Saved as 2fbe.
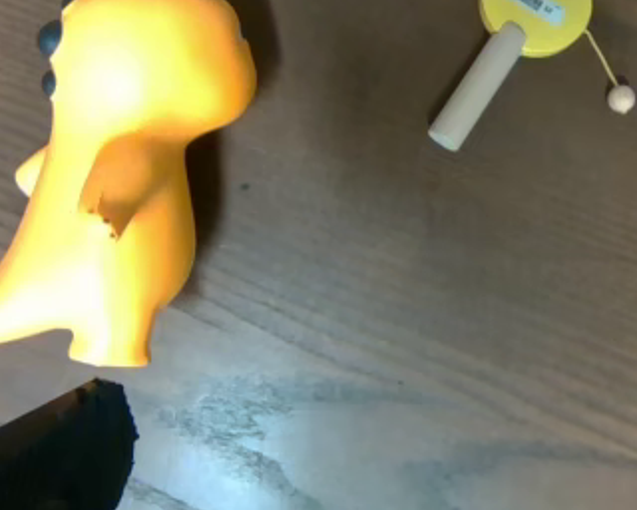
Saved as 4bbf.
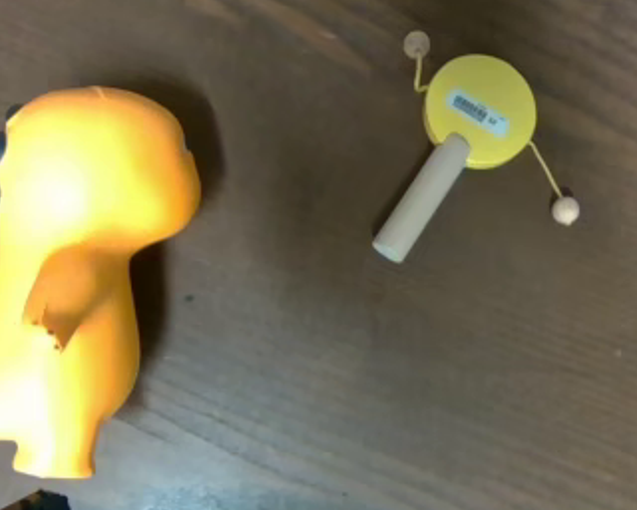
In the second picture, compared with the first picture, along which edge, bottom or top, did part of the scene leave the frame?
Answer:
bottom
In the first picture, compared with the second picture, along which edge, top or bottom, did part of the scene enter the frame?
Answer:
bottom
